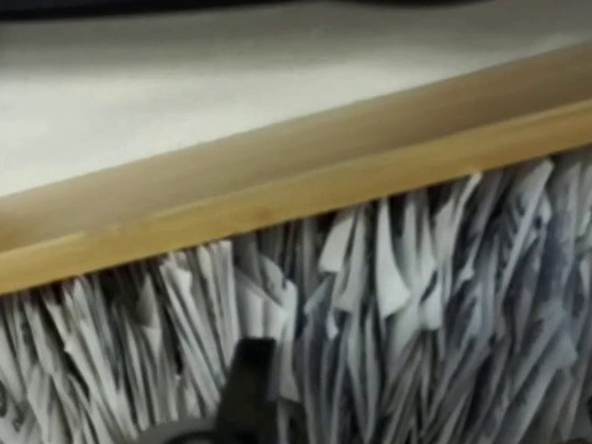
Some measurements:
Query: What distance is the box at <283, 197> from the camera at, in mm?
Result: 162 millimeters.
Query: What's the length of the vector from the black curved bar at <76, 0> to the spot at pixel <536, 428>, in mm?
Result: 135 millimeters.
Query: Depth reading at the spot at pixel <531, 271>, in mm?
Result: 165 millimeters.
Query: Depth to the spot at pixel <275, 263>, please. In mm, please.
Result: 172 millimeters.
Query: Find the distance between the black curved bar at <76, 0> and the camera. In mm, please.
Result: 182 millimeters.
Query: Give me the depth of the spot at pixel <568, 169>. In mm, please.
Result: 169 millimeters.
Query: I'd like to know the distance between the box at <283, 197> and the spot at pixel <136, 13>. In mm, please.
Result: 55 millimeters.
